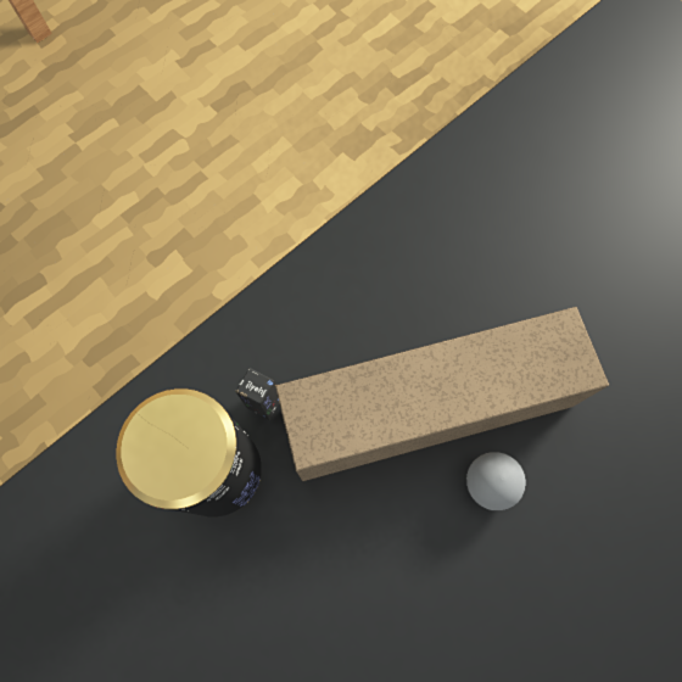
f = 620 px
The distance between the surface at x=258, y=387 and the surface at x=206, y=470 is 92 mm.
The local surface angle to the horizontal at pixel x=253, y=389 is 0 deg.
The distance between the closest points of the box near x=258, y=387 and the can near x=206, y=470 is 17 mm.
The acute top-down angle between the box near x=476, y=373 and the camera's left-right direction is 15 deg.
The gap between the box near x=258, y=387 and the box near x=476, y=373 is 5 mm.
